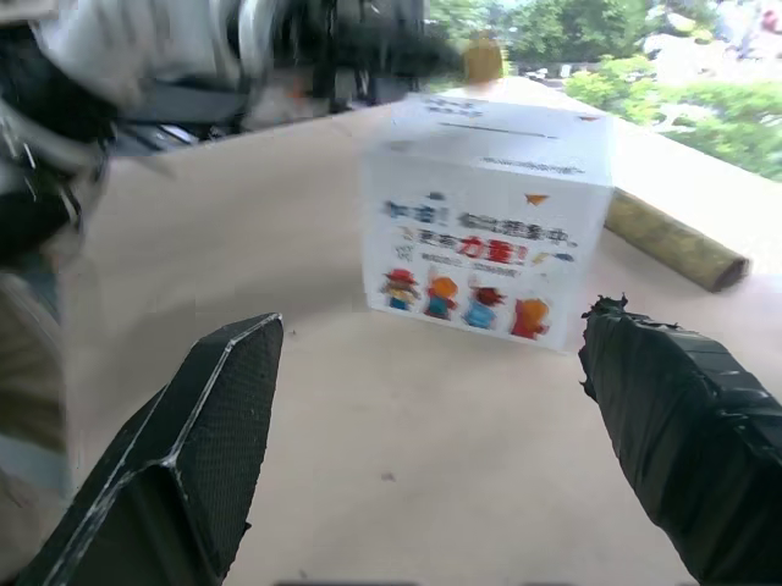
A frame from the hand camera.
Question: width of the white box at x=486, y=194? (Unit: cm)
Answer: 15.9

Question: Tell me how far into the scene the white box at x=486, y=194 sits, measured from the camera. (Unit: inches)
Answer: 12.1

